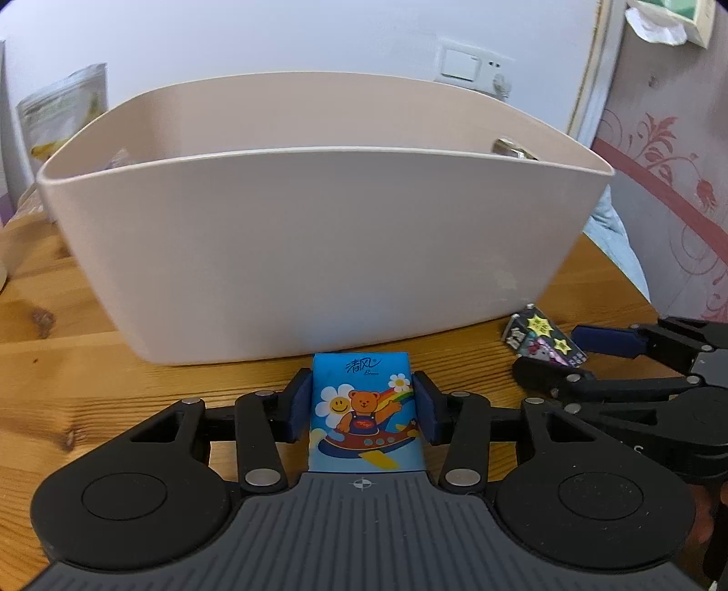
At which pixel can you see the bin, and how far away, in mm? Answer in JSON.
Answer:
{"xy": [319, 255], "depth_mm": 119}

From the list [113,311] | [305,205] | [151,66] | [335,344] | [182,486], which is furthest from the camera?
[151,66]

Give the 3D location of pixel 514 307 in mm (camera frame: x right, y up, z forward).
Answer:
(92, -6, 191)

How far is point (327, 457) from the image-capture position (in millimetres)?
117

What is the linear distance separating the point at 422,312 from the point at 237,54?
1.633 ft

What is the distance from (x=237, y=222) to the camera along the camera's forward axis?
9.9 centimetres

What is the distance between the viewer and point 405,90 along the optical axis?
263 millimetres

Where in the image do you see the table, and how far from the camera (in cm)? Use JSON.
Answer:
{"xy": [91, 373], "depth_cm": 15.0}

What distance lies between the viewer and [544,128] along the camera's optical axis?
20.5 cm

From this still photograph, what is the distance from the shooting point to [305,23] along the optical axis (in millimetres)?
390

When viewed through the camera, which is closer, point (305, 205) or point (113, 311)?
point (305, 205)

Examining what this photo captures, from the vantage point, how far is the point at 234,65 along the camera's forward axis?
1.336 feet

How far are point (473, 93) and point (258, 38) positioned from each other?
35.7 centimetres

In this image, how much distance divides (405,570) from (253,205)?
98 millimetres

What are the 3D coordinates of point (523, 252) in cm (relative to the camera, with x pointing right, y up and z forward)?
(7.7, 2.2, 15.0)

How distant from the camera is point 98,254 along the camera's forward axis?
94mm

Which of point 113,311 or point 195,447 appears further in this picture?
point 113,311

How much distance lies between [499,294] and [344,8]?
0.509 meters

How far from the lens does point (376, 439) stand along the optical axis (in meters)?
0.122
